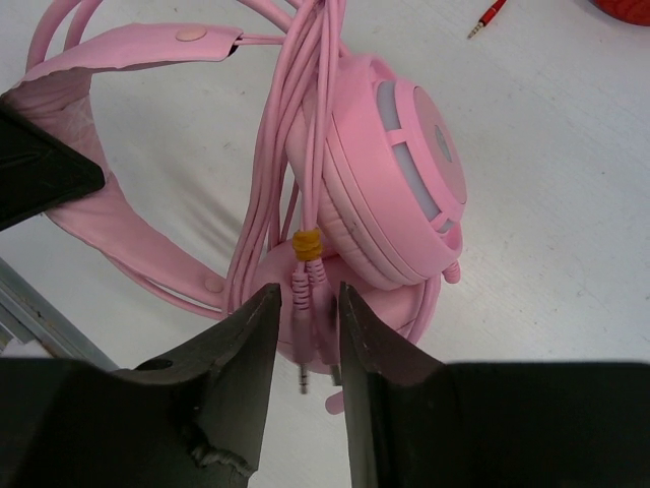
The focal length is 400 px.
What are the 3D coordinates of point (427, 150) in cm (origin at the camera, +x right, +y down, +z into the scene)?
(3.8, -3.7, 14.7)

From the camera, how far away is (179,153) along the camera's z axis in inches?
13.07

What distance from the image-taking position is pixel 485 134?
0.305m

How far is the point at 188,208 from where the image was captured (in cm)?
33.0

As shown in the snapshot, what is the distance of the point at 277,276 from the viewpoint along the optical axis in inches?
6.99

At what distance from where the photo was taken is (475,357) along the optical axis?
0.995 feet

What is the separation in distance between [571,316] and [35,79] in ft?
1.155

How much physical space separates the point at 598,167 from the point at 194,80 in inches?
12.88

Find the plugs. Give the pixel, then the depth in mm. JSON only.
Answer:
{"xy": [303, 341], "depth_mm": 158}

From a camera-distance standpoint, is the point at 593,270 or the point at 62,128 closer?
the point at 62,128

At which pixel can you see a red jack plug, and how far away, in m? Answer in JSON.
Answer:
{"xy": [490, 16], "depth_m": 0.302}

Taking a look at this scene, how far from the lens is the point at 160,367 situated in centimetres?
7.2

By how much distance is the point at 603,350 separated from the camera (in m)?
0.293

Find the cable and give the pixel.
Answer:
[322,132]

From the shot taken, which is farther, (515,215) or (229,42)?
(515,215)

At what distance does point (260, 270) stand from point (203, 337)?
0.311 feet

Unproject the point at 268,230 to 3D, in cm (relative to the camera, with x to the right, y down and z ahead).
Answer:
(-2.7, -0.9, 18.7)

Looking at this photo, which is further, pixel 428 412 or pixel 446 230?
pixel 446 230

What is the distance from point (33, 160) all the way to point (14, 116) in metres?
0.020

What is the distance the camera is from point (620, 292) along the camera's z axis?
293mm

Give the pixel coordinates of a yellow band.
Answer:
(307, 245)
